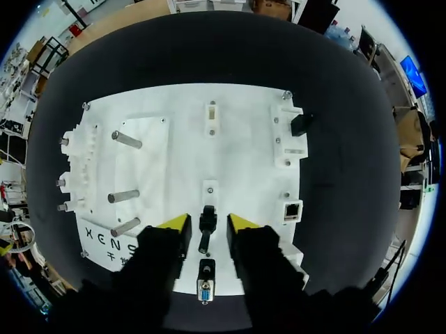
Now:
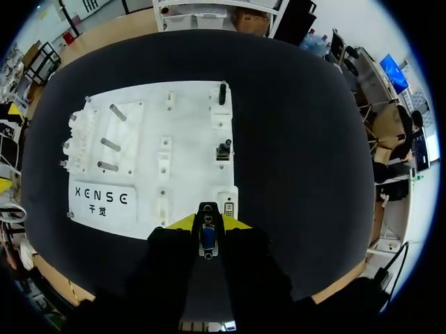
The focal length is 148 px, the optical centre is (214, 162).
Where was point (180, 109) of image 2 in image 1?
[229, 134]
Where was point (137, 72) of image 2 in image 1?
[153, 67]
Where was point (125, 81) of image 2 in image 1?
[137, 79]
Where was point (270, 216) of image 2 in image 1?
[318, 262]
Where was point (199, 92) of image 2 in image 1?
[255, 106]
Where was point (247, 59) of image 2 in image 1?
[304, 59]
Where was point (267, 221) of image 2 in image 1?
[315, 267]
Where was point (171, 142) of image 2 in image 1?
[219, 191]
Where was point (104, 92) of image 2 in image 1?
[108, 98]
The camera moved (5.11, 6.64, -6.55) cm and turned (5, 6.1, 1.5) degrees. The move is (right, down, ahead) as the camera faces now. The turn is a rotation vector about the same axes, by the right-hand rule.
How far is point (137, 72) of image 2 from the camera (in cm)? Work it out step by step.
In image 1: (153, 67)
Lens distortion: too large to triangulate
Estimated depth ~ 22.9 cm
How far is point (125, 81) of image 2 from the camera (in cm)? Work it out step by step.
In image 1: (137, 79)
Lens distortion: too large to triangulate
Estimated depth ~ 22.4 cm
